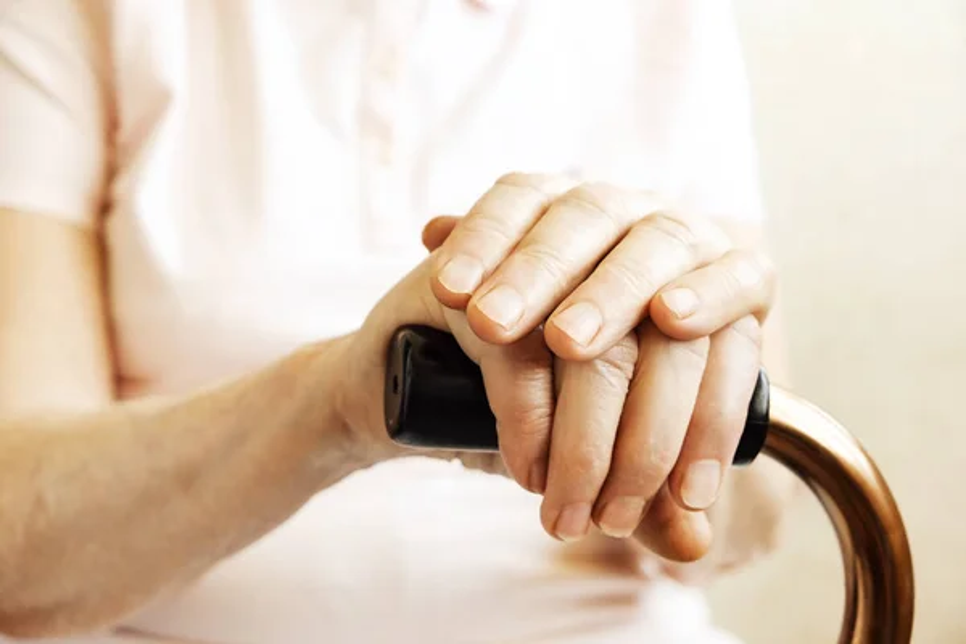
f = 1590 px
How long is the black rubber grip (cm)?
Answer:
12.0 cm
